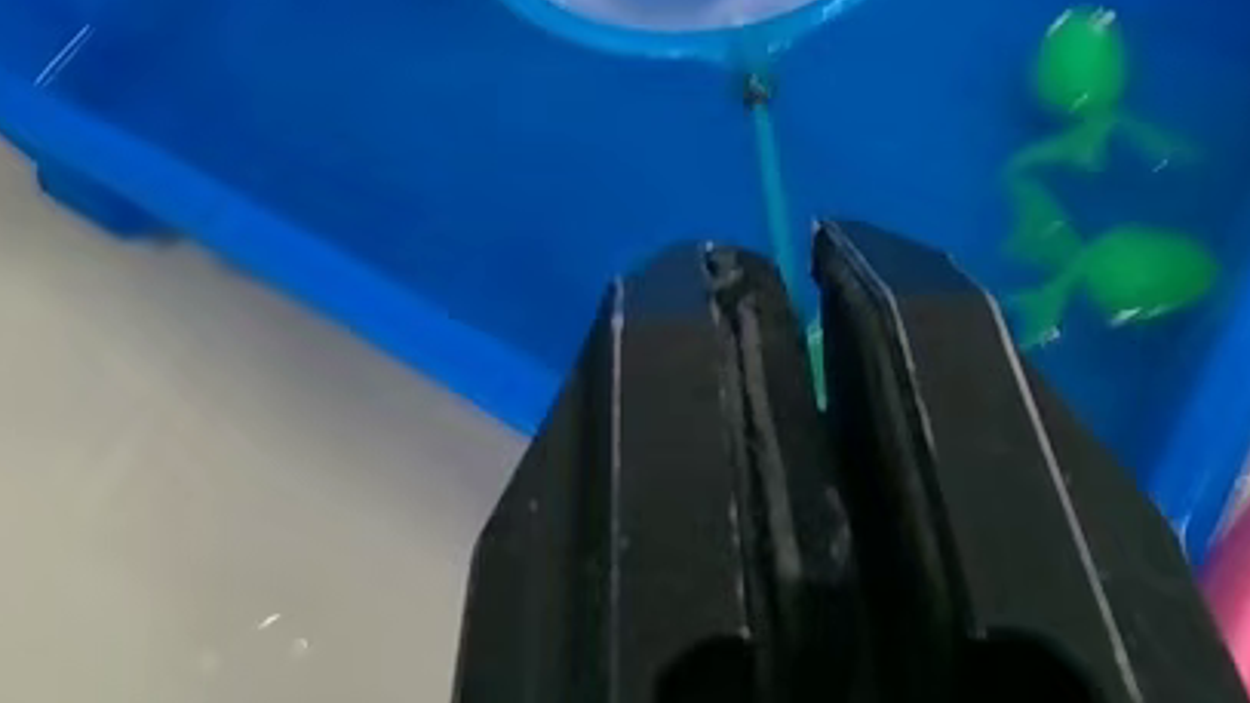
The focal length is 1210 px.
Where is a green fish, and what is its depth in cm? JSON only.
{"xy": [1140, 271], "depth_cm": 21.8}
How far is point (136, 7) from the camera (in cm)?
34.3
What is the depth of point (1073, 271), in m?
0.224
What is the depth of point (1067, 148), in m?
0.237
